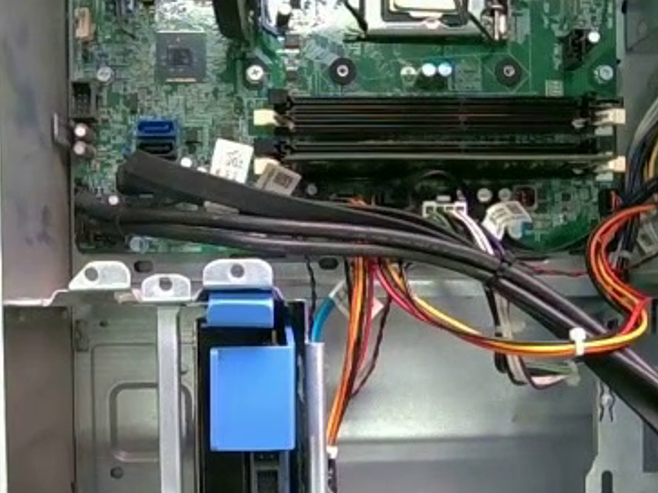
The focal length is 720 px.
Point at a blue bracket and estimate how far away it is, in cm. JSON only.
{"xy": [251, 377], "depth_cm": 17.8}
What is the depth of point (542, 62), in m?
0.320
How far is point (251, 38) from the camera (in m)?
0.307
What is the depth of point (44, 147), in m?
0.280
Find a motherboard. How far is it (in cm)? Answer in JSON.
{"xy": [390, 38], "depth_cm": 31.6}
